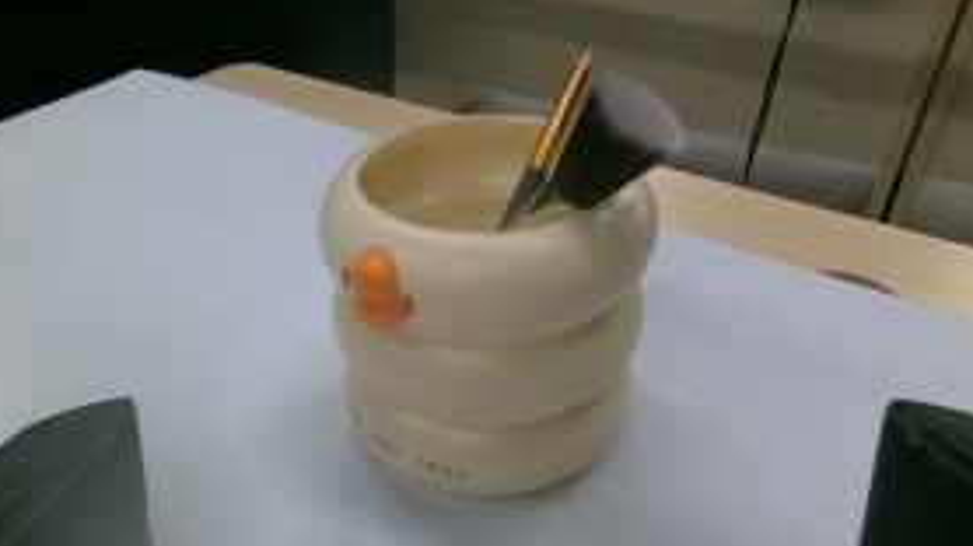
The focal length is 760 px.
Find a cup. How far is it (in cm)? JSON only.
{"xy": [484, 316], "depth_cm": 20.2}
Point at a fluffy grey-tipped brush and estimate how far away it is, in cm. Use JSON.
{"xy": [624, 138], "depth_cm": 17.9}
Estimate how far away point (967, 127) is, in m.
1.208
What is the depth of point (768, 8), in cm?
126.2
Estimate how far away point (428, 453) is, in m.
0.242
